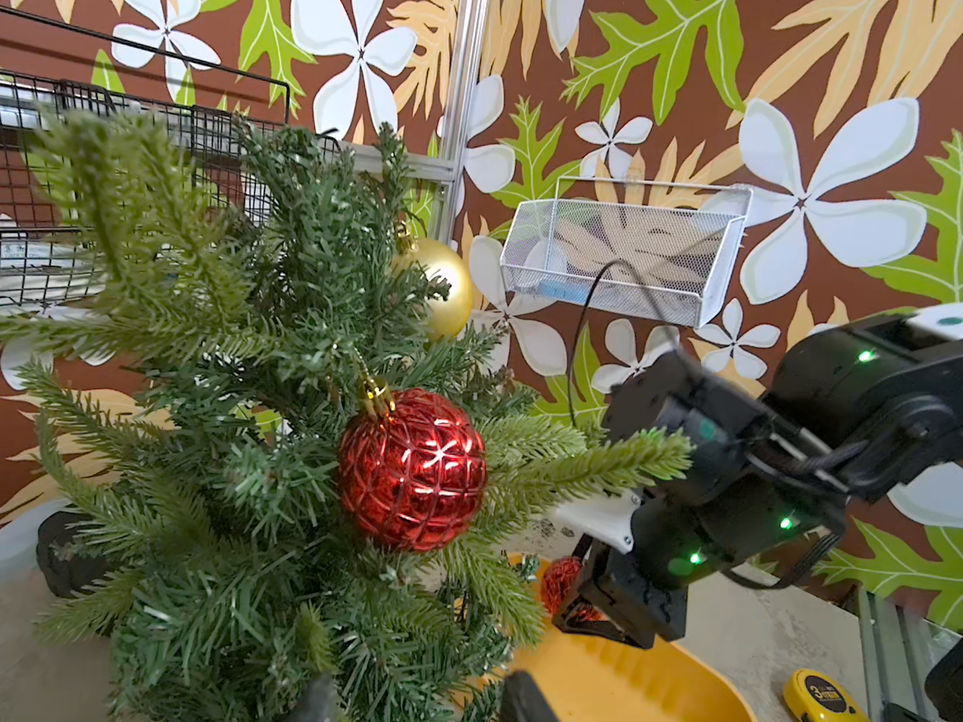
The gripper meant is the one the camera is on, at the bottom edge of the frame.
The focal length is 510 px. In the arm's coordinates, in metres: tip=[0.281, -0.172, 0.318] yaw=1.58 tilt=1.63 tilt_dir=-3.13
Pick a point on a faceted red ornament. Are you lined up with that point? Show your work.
Faceted red ornament: at (411, 460)
Spot straight below the gripper: below the picture
Error right in the picture ≈ -0.004 m
Error up in the picture ≈ 0.075 m
Picture right, in the arm's axes = (cos(yaw), sin(yaw)) = (cos(1.58), sin(1.58)) = (-0.009, 1.000)
Picture up, in the arm's axes = (-sin(yaw), cos(yaw)) = (-1.000, -0.009)
Move = error right × picture right + error up × picture up = -0.004 × (-0.009, 1.000) + 0.075 × (-1.000, -0.009) = (-0.075, -0.005) m
New position = tip + move = (0.281, -0.172) + (-0.075, -0.005) = (0.206, -0.177) m
Length of the move = √((-0.075)² + (-0.005)²) = 0.075 m
Lined up (within 0.02 m)? 0.075 ≥ 0.02, so no
